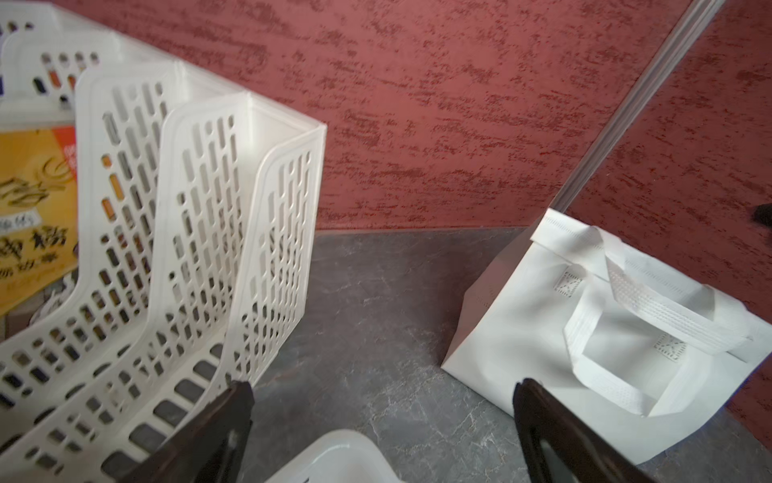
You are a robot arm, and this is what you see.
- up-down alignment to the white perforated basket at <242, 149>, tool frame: up: 4.2cm
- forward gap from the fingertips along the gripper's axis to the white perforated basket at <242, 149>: 21.2cm
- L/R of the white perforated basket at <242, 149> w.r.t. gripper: left
